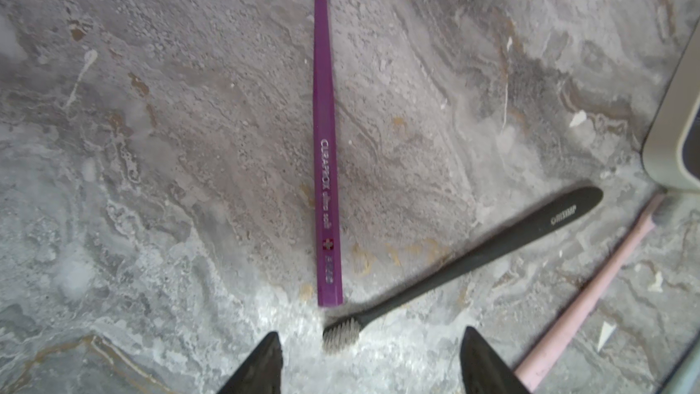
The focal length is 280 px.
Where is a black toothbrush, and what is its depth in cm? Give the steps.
Pixel: (475, 255)
Endpoints: (323, 343), (600, 189)
Span in the image = √((600 − 323)² + (343 − 189)²) = 317 px
Physical span ≈ 18.4 cm
Distance from the camera = focal length × physical span ÷ span in the image = 280 × 18.4 ÷ 317 = 16.3 cm
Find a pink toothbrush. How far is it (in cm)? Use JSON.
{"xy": [592, 289], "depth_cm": 17.2}
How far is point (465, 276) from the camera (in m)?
0.17
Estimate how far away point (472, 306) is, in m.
0.17
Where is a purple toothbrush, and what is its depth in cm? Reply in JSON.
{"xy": [324, 121], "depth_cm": 14.4}
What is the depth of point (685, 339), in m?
0.19
